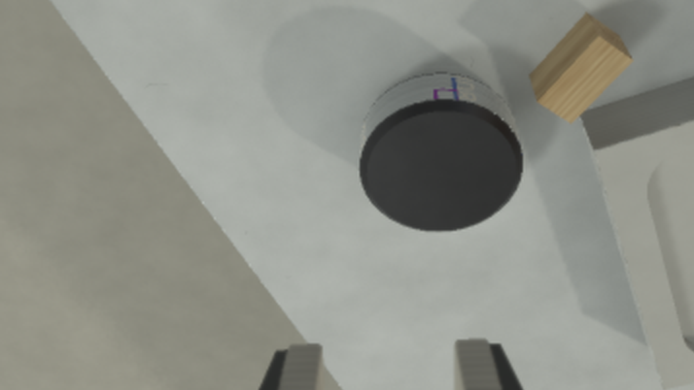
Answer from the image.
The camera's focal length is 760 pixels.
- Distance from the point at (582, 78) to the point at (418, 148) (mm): 87
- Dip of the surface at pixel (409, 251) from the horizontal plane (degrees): 0
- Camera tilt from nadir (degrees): 38
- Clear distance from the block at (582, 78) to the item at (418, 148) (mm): 18
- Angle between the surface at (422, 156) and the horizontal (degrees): 0
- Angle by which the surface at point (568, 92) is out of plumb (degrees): 90
